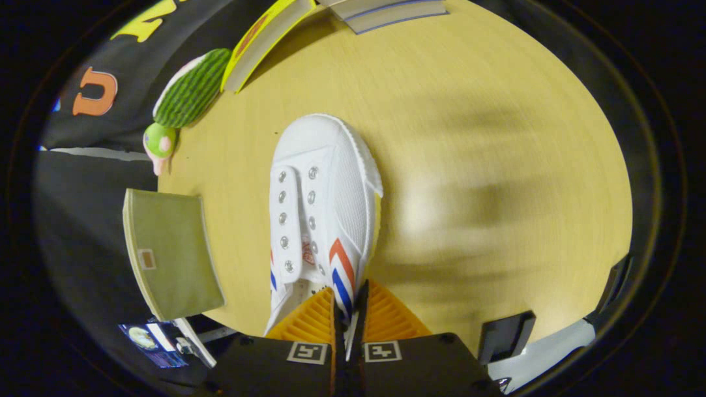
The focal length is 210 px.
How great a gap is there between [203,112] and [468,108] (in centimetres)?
57.8

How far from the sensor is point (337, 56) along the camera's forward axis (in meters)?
0.226

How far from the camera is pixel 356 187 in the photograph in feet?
0.405

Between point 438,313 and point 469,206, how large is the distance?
11.3 centimetres

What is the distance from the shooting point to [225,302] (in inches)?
11.57

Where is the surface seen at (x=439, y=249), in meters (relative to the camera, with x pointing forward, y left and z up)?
(0.160, -0.073, -0.048)

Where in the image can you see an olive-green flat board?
(170, 250)

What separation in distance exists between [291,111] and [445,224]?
236 millimetres

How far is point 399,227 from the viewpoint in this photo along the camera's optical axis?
17.8cm

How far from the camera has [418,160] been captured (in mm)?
177

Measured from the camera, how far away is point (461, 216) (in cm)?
15.6

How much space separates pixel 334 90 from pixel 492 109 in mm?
179

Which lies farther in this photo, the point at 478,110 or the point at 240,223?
the point at 240,223

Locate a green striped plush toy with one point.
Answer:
(190,90)

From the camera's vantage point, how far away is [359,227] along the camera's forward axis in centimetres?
12.0

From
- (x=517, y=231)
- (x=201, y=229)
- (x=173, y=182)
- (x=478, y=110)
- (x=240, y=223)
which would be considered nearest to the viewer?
(x=517, y=231)

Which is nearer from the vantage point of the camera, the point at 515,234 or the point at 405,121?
the point at 515,234

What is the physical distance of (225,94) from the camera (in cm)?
35.3

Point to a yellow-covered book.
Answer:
[268, 36]

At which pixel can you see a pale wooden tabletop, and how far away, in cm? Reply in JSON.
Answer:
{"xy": [480, 159], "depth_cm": 15.3}

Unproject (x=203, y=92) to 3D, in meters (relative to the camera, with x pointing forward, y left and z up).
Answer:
(0.334, 0.353, 0.290)
